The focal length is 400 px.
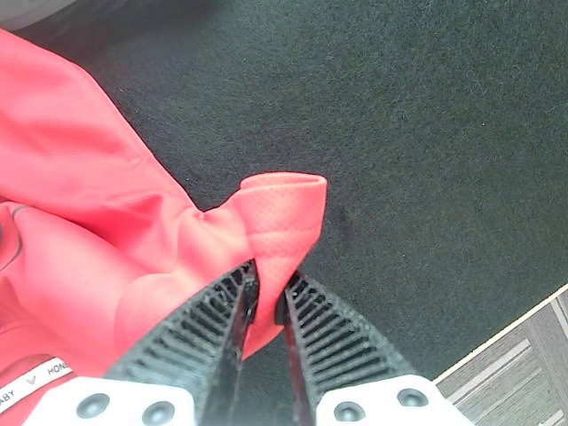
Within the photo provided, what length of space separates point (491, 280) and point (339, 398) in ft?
0.80

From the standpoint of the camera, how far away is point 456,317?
276 mm

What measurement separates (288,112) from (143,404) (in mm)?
207

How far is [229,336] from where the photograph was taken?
0.10 meters

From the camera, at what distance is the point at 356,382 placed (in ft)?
0.28

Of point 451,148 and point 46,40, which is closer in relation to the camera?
point 46,40

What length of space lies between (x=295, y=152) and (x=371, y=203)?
0.06 meters

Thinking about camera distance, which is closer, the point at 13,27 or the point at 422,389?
the point at 422,389

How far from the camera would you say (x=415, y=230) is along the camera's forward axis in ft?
0.89

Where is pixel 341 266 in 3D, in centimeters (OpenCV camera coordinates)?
(3.0, 3.4, 25.8)

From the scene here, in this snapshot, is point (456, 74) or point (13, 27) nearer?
point (13, 27)

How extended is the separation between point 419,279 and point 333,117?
12.2cm

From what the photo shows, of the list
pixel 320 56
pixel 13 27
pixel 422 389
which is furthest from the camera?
pixel 320 56

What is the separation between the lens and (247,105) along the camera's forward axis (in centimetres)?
24.6

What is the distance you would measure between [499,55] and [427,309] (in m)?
0.19

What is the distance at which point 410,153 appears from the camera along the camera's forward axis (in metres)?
0.27

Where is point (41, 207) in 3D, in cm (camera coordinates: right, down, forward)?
(-11.0, -0.3, 17.5)

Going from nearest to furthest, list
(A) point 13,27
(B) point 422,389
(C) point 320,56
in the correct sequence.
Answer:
(B) point 422,389
(A) point 13,27
(C) point 320,56

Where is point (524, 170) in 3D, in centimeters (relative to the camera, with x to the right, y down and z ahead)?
(16.8, -3.1, 29.3)

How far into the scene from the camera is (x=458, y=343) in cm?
27.5

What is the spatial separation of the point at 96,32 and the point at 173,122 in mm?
64

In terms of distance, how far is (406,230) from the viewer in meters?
0.27

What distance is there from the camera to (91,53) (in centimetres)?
22.6
